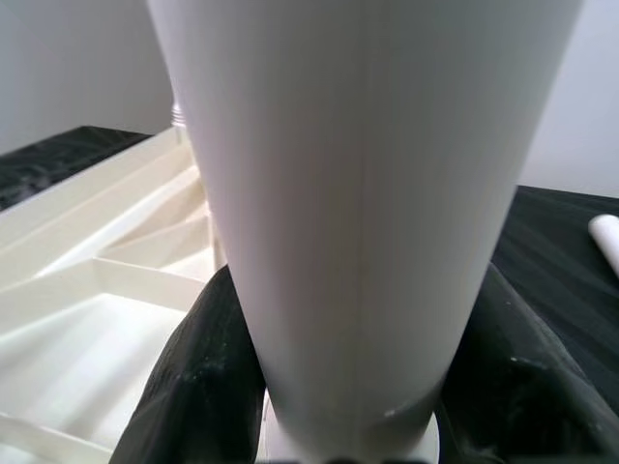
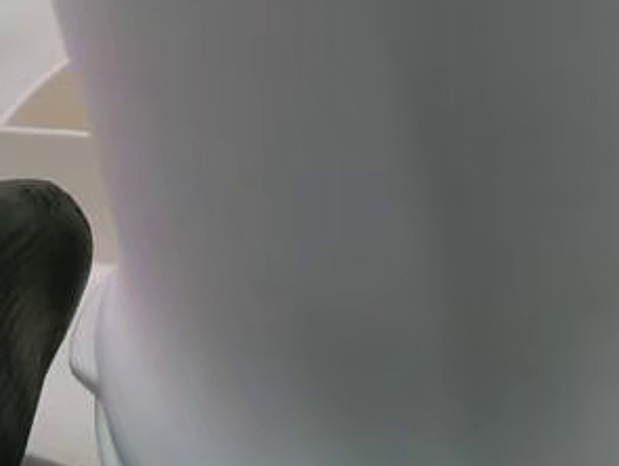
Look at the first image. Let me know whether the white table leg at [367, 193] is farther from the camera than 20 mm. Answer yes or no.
yes
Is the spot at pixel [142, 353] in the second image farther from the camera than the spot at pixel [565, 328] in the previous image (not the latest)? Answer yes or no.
no
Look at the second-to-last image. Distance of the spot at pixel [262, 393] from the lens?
68 mm
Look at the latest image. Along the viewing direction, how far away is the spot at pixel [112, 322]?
71 mm
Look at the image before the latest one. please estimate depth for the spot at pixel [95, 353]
226 mm
